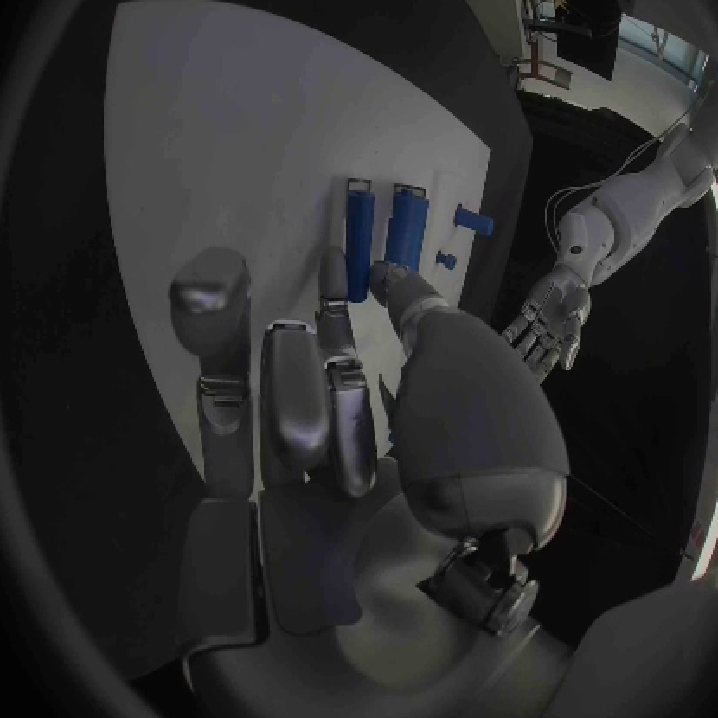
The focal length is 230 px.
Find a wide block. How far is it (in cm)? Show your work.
Location: (407, 225)
Edge pixels: (387, 224), (425, 231)
Size in pixels = √((425 - 387)² + (231 - 224)²) = 39 px
True size ≈ 2.8 cm
Depth = focal length × true size / size in pixels = 230 × 2.8 / 39 = 16.5 cm
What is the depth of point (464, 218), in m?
0.240
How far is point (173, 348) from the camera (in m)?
0.088
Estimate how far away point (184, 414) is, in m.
0.101
